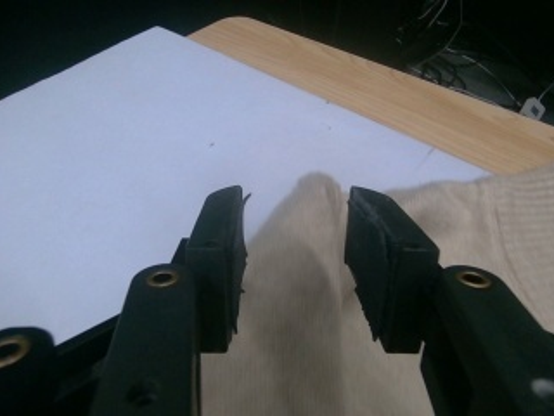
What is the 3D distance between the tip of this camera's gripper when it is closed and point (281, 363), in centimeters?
6.2

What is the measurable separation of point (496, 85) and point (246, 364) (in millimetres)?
1682

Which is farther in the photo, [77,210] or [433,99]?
[433,99]

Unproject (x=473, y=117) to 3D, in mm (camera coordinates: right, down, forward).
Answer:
(145, -67, 282)

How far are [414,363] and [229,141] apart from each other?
0.531 ft

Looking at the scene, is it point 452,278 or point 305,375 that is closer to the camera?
point 452,278

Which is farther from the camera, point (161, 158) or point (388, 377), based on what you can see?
point (161, 158)

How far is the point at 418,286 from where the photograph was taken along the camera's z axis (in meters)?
0.08

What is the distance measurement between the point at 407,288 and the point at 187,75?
0.867 ft

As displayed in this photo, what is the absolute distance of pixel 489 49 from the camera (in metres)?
1.47

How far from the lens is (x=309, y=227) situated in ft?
0.59

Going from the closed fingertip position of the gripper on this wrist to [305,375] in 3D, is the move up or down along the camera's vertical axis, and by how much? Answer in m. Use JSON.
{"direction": "down", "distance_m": 0.056}

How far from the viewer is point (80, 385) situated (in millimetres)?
59

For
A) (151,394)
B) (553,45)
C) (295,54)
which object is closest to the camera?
(151,394)

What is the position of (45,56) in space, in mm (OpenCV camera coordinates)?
(-208, -137, 330)

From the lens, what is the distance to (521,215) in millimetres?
177

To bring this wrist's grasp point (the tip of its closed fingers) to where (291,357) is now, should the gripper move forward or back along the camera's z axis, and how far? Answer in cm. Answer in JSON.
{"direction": "forward", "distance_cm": 3.2}

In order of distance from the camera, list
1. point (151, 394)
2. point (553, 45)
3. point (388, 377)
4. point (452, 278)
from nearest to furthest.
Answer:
point (151, 394) < point (452, 278) < point (388, 377) < point (553, 45)

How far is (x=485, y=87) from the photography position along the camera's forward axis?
1.48 metres

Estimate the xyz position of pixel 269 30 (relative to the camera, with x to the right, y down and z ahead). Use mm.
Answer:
(-8, -178, 375)

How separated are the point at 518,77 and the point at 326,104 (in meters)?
1.57

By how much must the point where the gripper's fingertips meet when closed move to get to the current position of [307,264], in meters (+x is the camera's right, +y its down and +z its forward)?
(0.008, 0.018, 0.055)

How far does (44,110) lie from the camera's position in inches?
10.37

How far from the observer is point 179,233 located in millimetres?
190

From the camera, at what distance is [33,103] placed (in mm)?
269

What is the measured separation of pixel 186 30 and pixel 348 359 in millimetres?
367

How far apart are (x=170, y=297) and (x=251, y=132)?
0.623 ft
